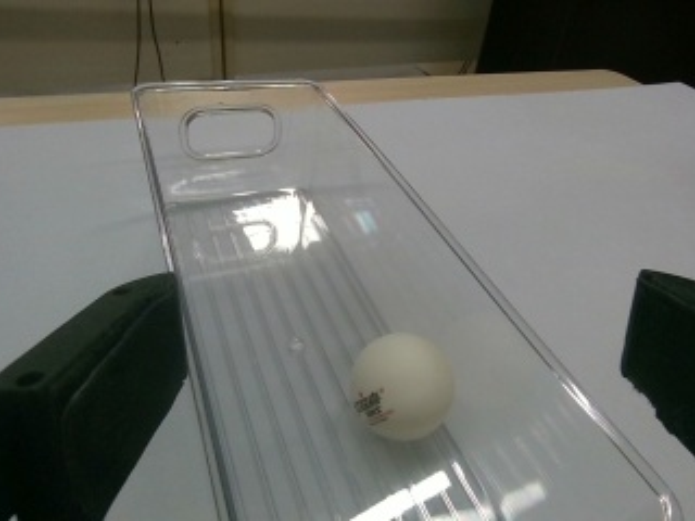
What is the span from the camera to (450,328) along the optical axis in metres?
0.24

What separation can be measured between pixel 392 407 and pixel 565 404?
0.09m

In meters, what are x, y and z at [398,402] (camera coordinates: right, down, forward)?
(0.018, 0.050, 0.165)

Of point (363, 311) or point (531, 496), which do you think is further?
point (363, 311)

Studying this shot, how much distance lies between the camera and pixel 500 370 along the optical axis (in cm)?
21.8

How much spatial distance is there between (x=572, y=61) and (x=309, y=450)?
4.480ft

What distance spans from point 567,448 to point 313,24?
1.52 metres

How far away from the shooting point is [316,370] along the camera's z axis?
20.9 centimetres

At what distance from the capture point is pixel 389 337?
181mm

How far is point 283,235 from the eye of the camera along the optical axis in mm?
273

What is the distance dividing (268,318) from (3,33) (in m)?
1.35

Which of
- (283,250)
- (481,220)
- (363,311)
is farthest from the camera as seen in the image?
(481,220)

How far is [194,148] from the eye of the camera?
26.9 cm

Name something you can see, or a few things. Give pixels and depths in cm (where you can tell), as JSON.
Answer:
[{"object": "ball", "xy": [400, 385], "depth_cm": 16.6}, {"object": "bin", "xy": [157, 172]}]

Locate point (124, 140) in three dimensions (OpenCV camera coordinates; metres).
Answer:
(-0.154, -0.084, 0.327)

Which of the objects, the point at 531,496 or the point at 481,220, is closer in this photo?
the point at 531,496

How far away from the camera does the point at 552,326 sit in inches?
9.74

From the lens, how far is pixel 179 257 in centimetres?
25.0
